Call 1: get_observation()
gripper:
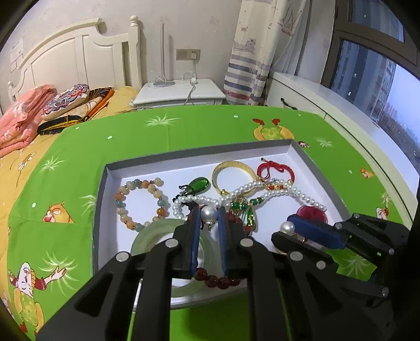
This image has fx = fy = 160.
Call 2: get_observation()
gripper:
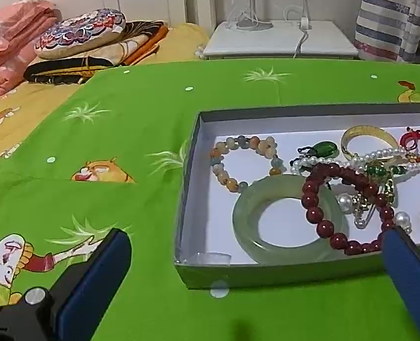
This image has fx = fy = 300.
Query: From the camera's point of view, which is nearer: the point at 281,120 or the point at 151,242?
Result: point at 151,242
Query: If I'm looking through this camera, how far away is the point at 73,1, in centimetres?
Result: 122.8
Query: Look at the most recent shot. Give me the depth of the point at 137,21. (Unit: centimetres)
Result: 116.7
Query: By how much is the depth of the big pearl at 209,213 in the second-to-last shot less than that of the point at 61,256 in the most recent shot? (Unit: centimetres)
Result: 9.3
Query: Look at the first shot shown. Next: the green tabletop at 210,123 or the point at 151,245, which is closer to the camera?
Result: point at 151,245
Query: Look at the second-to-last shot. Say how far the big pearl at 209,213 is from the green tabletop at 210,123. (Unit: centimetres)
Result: 23.2
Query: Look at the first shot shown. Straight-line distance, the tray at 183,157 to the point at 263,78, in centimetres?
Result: 70.9
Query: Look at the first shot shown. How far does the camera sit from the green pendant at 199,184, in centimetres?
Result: 19.7
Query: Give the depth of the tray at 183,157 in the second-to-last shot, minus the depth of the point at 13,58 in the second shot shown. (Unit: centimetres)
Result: -79.8
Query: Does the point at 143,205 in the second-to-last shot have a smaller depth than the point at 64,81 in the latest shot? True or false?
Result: True
